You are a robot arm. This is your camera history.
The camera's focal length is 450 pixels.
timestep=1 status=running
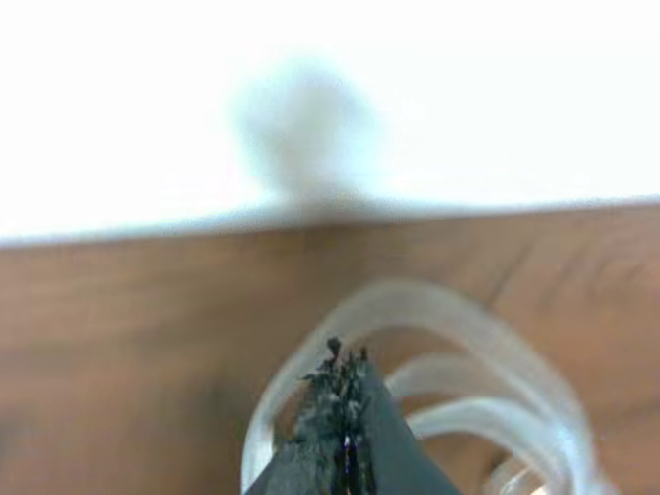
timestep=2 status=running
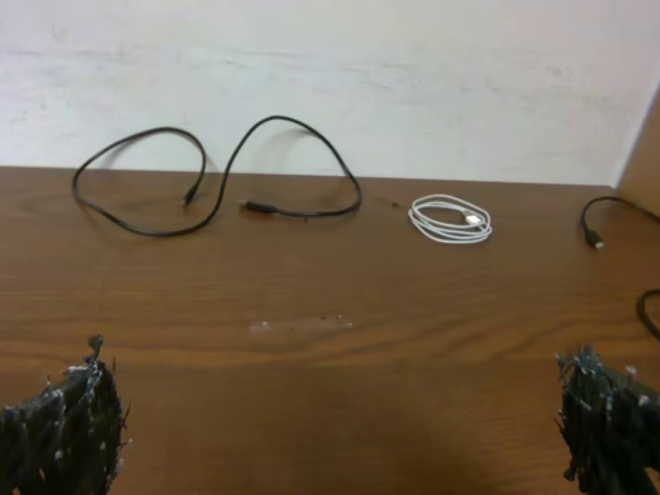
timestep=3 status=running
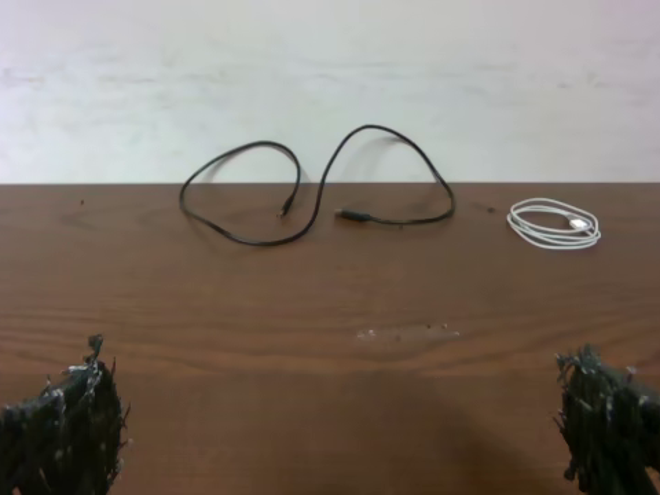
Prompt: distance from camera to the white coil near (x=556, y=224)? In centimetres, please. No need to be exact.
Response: around 51 centimetres

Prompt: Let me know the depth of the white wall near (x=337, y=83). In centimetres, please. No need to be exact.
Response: around 55 centimetres

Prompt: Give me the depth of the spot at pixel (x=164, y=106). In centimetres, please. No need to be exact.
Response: around 57 centimetres

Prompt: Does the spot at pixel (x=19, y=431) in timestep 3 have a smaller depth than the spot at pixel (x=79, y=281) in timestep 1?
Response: yep

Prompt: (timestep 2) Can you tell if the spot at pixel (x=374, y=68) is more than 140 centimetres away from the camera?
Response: nope

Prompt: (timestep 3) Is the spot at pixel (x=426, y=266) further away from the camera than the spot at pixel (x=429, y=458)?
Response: yep

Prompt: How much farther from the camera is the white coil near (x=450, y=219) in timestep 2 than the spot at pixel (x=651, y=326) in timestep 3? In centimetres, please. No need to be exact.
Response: 18 centimetres

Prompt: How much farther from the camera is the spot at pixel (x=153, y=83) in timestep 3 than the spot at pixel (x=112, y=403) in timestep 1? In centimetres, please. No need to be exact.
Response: 41 centimetres

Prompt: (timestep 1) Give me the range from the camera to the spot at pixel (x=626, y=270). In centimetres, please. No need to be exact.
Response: around 24 centimetres

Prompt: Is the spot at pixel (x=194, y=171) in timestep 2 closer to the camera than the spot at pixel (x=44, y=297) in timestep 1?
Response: nope

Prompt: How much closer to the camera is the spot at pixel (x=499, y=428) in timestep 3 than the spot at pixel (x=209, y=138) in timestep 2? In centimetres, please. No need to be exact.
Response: 29 centimetres

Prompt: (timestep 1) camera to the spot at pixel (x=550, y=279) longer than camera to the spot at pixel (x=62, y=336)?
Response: yep

